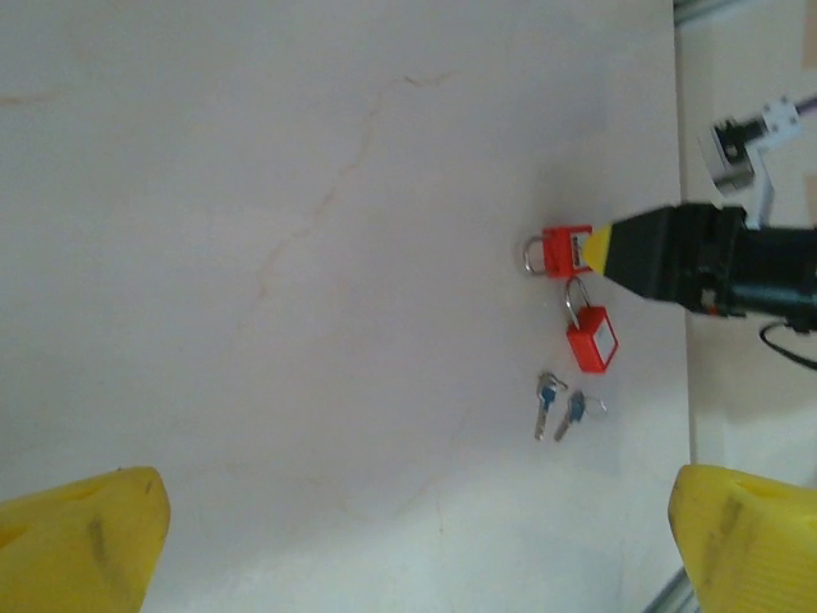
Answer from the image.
Query: how far do the fingers have to go forward to get to the key at (577, 402)
Result: About 28.1 cm
Query: How far past the fingertips, in the pointing direction, is the padlock at (594, 344)?
Result: About 28.9 cm
Query: Would you need to slide right to line up with the key at (577, 402)?
Result: Yep
Query: What lateral offset do the fingertips have to make up to be aligned with the padlock at (594, 344)?
Result: 14.8 cm to the right
